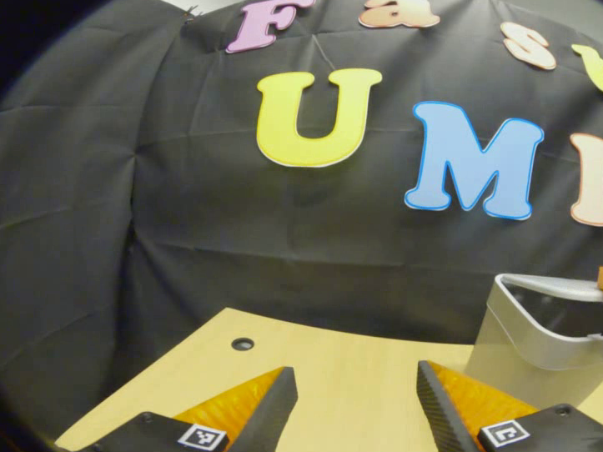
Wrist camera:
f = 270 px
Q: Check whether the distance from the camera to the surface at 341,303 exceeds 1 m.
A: No
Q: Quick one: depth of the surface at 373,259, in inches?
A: 25.9 in
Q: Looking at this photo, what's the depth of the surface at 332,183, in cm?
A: 67.8 cm
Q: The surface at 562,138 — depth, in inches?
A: 17.7 in
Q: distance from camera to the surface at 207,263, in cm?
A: 80.8 cm
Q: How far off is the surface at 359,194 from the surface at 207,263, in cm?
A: 52.1 cm
